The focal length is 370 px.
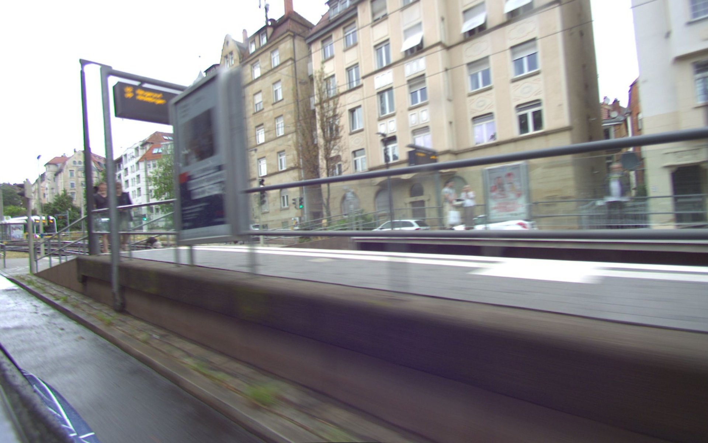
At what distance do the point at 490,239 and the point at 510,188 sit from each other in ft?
8.79

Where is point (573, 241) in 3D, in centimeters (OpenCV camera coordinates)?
(567, 53, 929)

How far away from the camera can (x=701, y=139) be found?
15829mm

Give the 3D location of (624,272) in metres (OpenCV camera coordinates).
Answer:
(1.98, 0.36, 2.65)

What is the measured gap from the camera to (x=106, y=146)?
235 inches

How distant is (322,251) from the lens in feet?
16.4

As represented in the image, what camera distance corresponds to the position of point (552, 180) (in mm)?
19619

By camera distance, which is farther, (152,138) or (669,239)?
(152,138)

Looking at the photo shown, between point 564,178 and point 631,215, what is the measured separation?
67.0ft

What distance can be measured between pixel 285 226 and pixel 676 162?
66.3ft

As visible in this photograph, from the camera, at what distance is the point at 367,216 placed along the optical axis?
2.75 metres

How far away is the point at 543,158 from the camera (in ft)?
65.6

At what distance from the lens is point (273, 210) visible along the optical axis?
4669 centimetres

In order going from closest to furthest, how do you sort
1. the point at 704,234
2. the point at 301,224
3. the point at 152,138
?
1. the point at 301,224
2. the point at 704,234
3. the point at 152,138

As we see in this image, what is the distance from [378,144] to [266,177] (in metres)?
23.5

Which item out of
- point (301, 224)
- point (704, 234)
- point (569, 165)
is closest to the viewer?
point (301, 224)

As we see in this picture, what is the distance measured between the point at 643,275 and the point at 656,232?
7.31 meters

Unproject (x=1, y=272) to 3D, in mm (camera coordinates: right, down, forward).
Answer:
(-12476, 1833, 13230)

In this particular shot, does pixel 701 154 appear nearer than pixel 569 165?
Yes

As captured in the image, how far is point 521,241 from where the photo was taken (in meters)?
10.1

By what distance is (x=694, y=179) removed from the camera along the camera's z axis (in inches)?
778

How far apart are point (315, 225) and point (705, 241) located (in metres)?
8.92

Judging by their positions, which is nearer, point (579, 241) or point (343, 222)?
point (343, 222)
